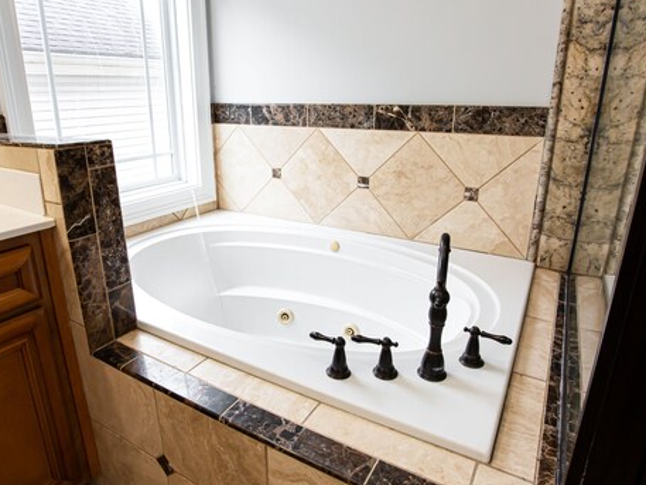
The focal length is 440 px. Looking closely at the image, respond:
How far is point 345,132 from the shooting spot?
6.41ft

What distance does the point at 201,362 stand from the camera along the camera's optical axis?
112cm

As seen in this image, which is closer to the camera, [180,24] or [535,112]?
[535,112]

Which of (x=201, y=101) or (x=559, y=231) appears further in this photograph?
(x=201, y=101)

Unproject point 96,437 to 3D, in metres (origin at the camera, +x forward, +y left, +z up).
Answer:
(1.31, 0.70, -0.60)

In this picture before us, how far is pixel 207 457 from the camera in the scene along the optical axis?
100 cm

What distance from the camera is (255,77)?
6.98 ft

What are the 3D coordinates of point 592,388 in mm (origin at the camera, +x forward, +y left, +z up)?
(669, -394, -213)

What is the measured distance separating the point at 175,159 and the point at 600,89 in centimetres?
187

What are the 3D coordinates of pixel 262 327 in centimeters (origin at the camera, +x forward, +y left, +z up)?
(206, 29, -40)

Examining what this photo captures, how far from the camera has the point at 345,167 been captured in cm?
200

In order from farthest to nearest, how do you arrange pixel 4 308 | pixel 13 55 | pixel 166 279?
pixel 166 279 → pixel 13 55 → pixel 4 308

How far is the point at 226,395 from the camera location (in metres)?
1.00

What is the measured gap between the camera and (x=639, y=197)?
0.57m

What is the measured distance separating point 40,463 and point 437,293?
3.92ft

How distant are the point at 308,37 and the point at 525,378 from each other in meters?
1.61

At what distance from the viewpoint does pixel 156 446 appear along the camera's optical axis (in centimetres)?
111

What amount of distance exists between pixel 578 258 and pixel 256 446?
4.27 ft

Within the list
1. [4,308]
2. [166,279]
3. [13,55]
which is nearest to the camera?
[4,308]

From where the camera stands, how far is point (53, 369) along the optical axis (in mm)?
1189

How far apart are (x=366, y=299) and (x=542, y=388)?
2.96 feet

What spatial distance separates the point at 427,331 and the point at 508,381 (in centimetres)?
68

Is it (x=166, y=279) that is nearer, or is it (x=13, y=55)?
(x=13, y=55)
